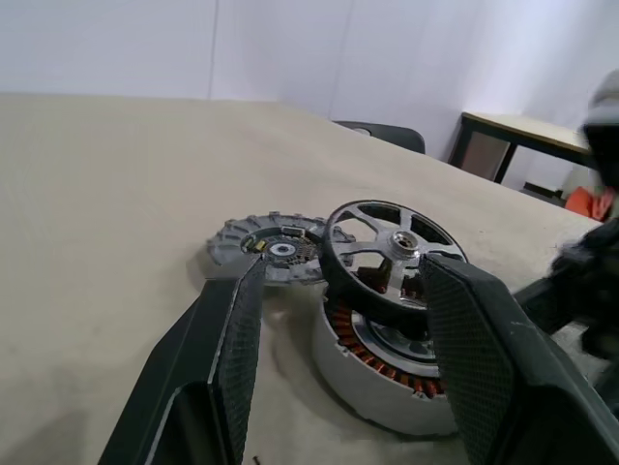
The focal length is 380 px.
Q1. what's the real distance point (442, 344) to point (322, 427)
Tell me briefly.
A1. Straight-line distance, point (442, 344) to point (322, 427): 8.9 centimetres.

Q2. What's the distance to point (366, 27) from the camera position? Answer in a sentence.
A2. The distance between the lens and point (366, 27) is 85.6 centimetres.

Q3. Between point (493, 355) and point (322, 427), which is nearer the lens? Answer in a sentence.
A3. Checking point (322, 427) against point (493, 355), the one with less depth is point (493, 355).

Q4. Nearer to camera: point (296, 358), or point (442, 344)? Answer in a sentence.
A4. Comparing point (296, 358) with point (442, 344), the nearer to the camera is point (442, 344).

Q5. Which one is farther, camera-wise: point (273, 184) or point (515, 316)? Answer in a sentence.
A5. Of the two, point (273, 184) and point (515, 316), the farther is point (273, 184).

